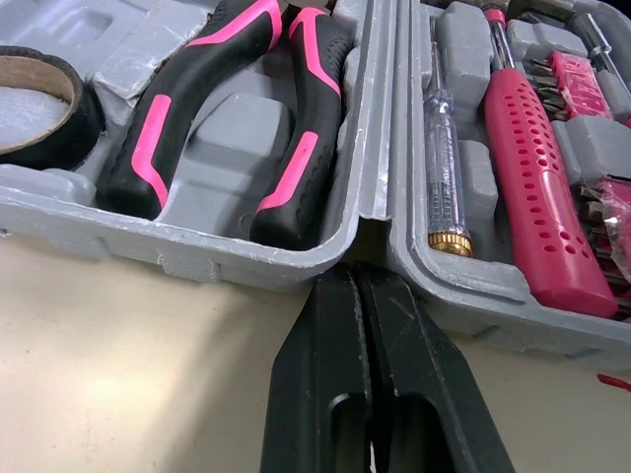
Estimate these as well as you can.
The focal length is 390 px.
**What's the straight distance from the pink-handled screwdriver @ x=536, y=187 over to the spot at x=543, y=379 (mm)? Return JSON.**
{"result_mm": 52}

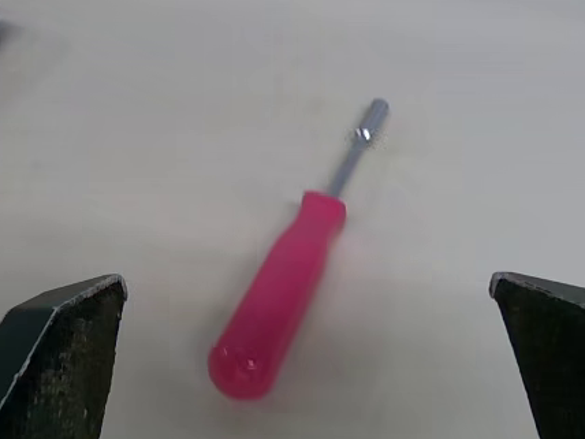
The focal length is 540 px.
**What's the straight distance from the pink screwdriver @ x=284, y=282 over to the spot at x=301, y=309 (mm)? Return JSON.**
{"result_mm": 11}

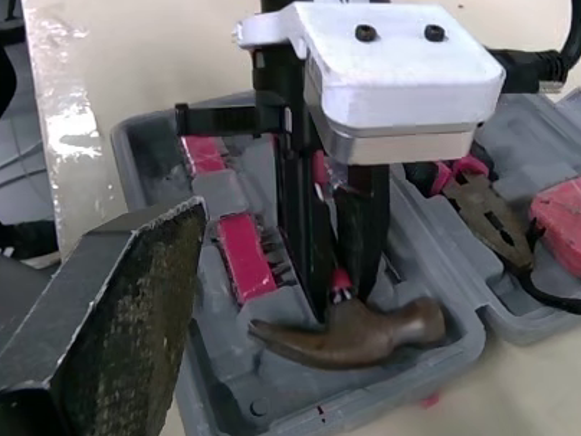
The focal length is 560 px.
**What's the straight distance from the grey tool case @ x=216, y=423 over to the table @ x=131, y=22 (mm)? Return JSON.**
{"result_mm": 328}

